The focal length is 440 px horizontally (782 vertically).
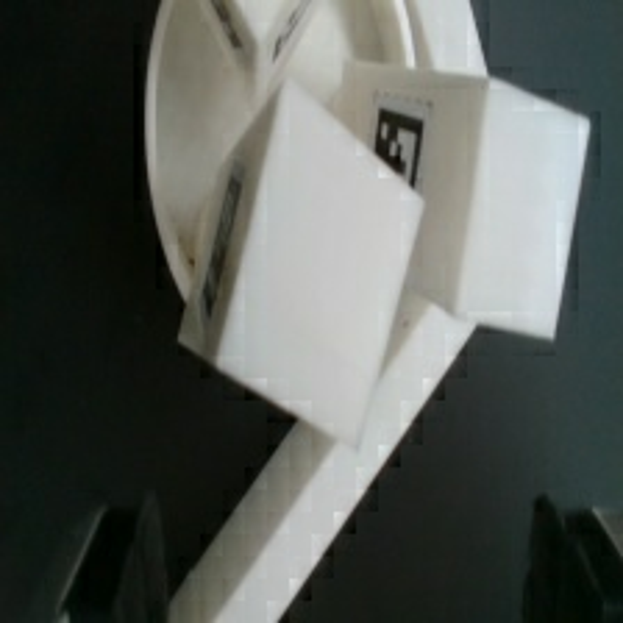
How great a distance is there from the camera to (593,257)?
0.843ft

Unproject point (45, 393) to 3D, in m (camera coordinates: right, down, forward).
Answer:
(-0.105, 0.019, 0.172)

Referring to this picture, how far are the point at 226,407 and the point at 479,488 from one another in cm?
15.0

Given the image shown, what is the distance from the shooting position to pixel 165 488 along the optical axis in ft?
0.633

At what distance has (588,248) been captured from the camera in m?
0.255

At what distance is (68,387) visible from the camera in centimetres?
17.4

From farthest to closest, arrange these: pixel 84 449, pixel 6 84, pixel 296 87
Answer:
1. pixel 84 449
2. pixel 6 84
3. pixel 296 87

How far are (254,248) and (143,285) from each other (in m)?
0.108

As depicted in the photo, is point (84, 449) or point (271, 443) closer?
point (84, 449)

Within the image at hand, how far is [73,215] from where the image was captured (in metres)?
0.166

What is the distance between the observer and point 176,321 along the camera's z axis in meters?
0.184

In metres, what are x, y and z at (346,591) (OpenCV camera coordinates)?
(0.016, 0.085, 0.234)

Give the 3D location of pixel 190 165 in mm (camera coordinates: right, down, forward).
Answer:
(-47, -30, 166)

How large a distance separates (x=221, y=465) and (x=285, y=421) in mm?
31

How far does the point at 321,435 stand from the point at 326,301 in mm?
106

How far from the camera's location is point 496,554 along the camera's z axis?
0.267 m

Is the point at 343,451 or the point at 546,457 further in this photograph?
the point at 546,457

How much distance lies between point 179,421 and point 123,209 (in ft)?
0.181

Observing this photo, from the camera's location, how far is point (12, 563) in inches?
6.96

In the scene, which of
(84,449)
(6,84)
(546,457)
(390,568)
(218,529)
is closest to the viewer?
(6,84)

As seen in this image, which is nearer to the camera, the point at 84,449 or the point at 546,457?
the point at 84,449

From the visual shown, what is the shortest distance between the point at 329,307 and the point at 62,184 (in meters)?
0.122

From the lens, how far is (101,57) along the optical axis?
16.1 centimetres
